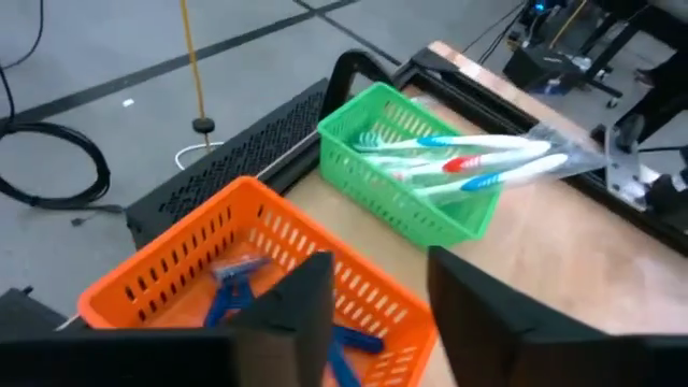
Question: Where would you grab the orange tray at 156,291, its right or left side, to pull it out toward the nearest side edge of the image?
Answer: Left

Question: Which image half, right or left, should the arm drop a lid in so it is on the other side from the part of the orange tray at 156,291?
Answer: Right

